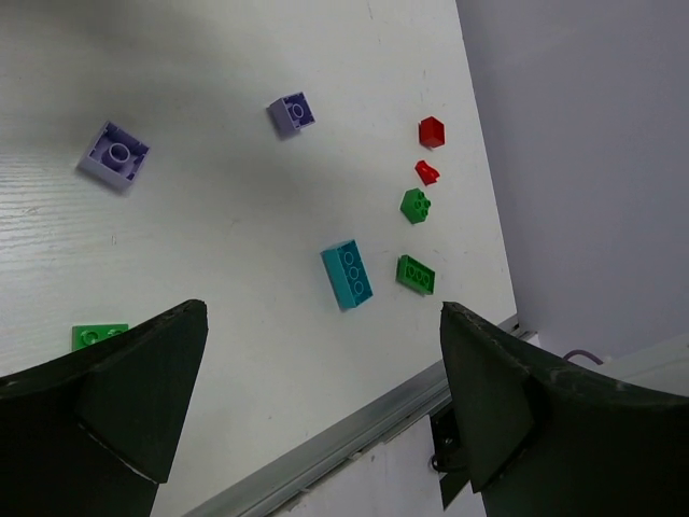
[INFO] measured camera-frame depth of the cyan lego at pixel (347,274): 42.8 cm
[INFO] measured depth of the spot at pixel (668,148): 63.2 cm
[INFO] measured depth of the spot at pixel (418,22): 63.9 cm
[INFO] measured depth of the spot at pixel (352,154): 48.7 cm
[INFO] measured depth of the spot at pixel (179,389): 12.5 cm
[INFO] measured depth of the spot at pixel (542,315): 79.0 cm
